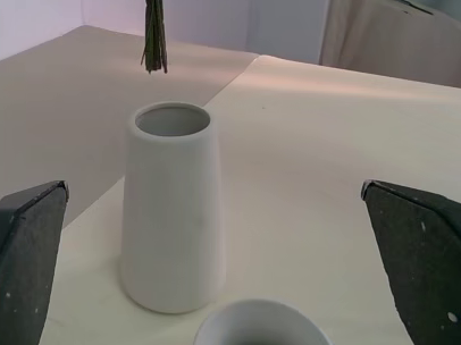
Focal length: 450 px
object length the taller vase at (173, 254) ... 14.1 cm
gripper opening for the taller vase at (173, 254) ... 6.3 cm
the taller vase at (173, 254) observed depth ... 28.5 cm
